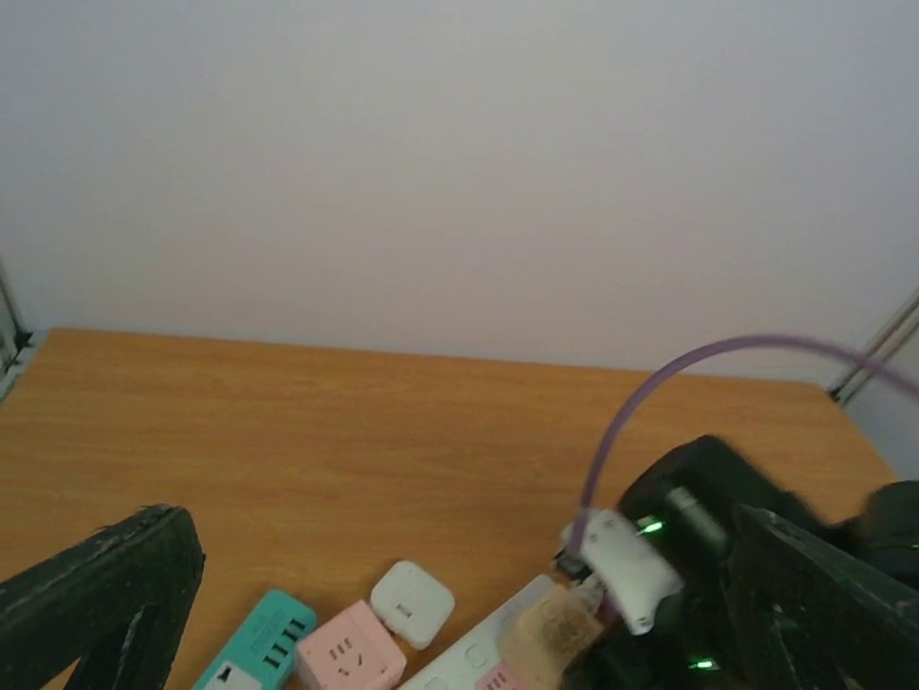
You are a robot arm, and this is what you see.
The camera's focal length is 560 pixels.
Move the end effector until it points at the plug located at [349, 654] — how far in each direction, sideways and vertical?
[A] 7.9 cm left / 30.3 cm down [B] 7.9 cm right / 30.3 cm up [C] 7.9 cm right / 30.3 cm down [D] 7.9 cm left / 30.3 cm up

A

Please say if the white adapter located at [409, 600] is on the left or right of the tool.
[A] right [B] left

B

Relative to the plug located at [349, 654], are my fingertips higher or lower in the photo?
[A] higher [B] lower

A

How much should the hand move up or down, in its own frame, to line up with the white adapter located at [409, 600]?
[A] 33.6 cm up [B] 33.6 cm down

B

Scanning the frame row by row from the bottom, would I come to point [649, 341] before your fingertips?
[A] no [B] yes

A

